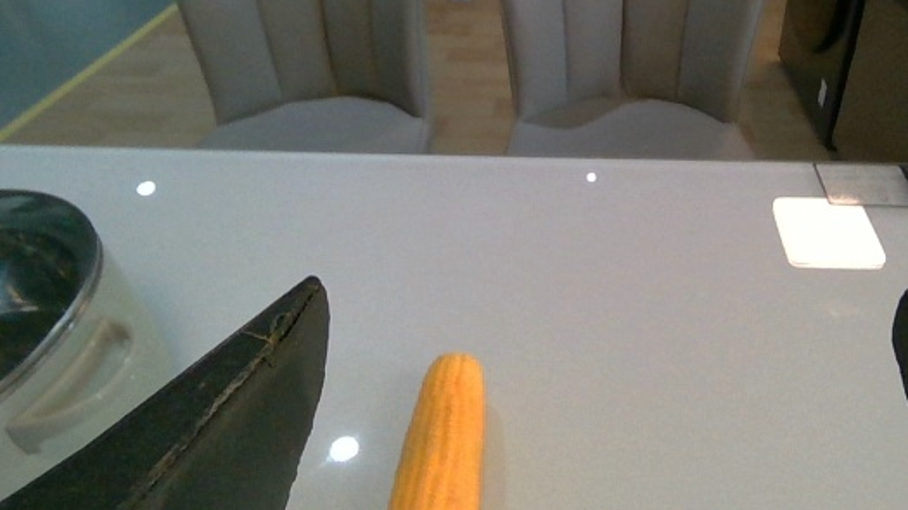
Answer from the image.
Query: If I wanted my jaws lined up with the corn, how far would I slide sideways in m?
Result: Left by 0.075 metres
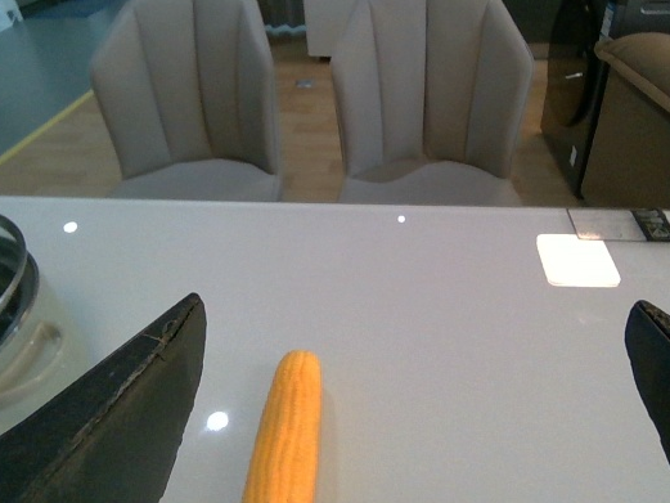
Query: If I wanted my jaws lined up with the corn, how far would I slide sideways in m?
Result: Left by 0.074 metres
